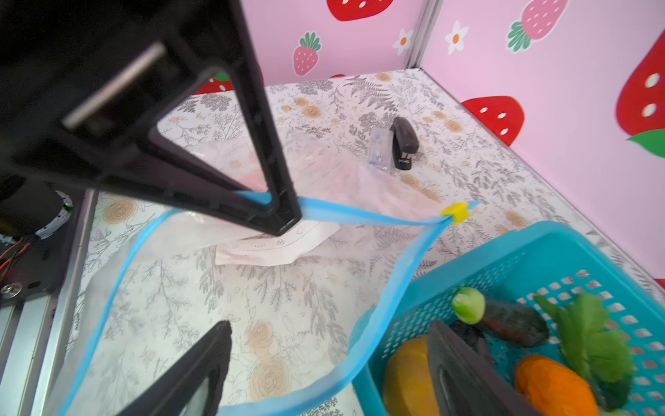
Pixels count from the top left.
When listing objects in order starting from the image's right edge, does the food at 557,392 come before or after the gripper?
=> before
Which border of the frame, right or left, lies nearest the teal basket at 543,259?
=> right
